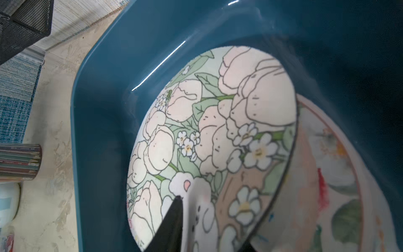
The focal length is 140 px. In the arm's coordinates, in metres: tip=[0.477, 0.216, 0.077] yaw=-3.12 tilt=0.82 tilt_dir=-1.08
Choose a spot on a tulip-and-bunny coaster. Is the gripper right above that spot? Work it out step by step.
Tulip-and-bunny coaster: at (207, 130)
Where the gripper would land: (200, 205)
Gap right in the image ≈ 0.000 m
Gap up in the image ≈ 0.050 m
Image right, in the arm's axes = (cos(yaw), sin(yaw)) = (cos(-3.12), sin(-3.12)) = (-1.000, -0.022)
Image up, in the arm's axes = (-sin(yaw), cos(yaw)) = (0.022, -1.000)
Move = gap right × image right + gap up × image up = 0.000 × (-1.000, -0.022) + 0.050 × (0.022, -1.000) = (0.001, -0.050) m
Target = tip + move = (0.477, 0.216) + (0.001, -0.050) = (0.478, 0.166) m
Distance to move = √(0.001² + (-0.050)²) = 0.050 m
Lined up (within 0.02 m)? 0.050 ≥ 0.02, so no
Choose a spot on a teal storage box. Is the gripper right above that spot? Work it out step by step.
Teal storage box: at (108, 108)
Where the gripper would land: (200, 205)
Gap right in the image ≈ -0.152 m
Gap up in the image ≈ 0.094 m
Image right, in the arm's axes = (cos(yaw), sin(yaw)) = (cos(-3.12), sin(-3.12)) = (-1.000, -0.022)
Image up, in the arm's axes = (-sin(yaw), cos(yaw)) = (0.022, -1.000)
Move = gap right × image right + gap up × image up = -0.152 × (-1.000, -0.022) + 0.094 × (0.022, -1.000) = (0.154, -0.091) m
Target = tip + move = (0.477, 0.216) + (0.154, -0.091) = (0.631, 0.125) m
Distance to move = √(0.154² + (-0.091)²) = 0.179 m
Lined up (within 0.02 m)? 0.179 ≥ 0.02, so no
